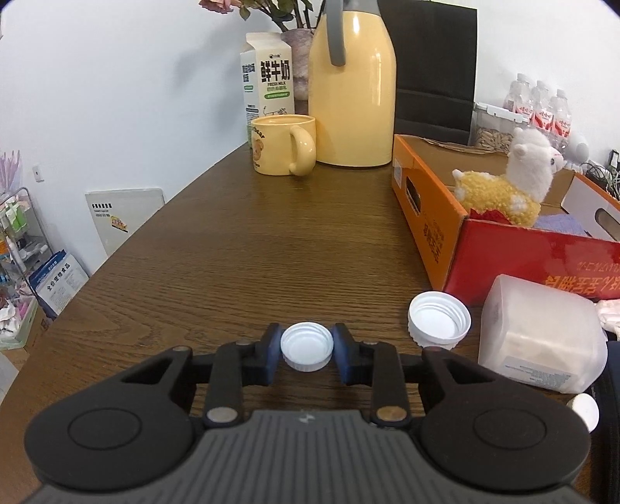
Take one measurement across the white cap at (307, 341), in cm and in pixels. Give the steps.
Actual size ≈ 2.5 cm
Endpoints: (307, 321), (307, 372)
Size in the image = 372 - 321 = 51 px
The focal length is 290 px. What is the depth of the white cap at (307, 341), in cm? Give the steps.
Distance from the camera = focal length × actual size / size in the image = 290 × 2.5 / 51 = 14.2 cm
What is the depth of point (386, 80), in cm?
35.9
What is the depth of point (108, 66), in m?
0.572
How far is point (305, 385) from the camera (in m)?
0.149
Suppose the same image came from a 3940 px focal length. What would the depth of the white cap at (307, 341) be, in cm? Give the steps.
Distance from the camera = focal length × actual size / size in the image = 3940 × 2.5 / 51 = 193.1 cm
